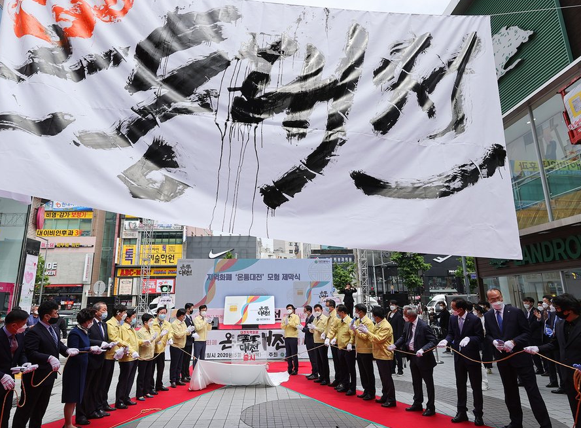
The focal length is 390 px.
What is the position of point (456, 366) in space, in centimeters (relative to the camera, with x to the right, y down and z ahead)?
(265, 244, 623)

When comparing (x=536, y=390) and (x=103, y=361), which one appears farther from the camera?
(x=103, y=361)

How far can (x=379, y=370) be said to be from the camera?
7.10m

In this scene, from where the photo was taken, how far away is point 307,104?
121 inches

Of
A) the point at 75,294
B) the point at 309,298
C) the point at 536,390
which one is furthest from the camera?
the point at 75,294

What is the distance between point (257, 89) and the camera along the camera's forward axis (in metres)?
3.04

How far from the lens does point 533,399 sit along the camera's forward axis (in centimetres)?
505

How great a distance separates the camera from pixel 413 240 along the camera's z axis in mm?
2817

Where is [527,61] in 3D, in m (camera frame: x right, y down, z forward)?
(7.79, -5.04, 12.91)

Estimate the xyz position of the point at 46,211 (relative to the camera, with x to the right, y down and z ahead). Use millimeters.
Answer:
(-27565, -256, 43623)

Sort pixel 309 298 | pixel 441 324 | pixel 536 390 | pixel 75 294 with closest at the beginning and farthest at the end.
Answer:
1. pixel 536 390
2. pixel 441 324
3. pixel 309 298
4. pixel 75 294

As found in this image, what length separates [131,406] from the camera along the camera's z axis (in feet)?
23.2

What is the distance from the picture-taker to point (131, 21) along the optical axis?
2.97 meters

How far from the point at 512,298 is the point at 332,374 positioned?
25.2 ft

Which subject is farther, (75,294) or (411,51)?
(75,294)

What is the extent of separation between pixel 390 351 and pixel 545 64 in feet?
34.7

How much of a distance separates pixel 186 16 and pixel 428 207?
2402mm

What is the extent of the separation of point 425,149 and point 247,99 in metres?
1.44

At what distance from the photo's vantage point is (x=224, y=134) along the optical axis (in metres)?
2.92

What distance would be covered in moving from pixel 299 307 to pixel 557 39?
11829 mm

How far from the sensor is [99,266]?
43.8 metres

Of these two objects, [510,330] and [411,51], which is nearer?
[411,51]

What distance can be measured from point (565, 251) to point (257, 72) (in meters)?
12.0
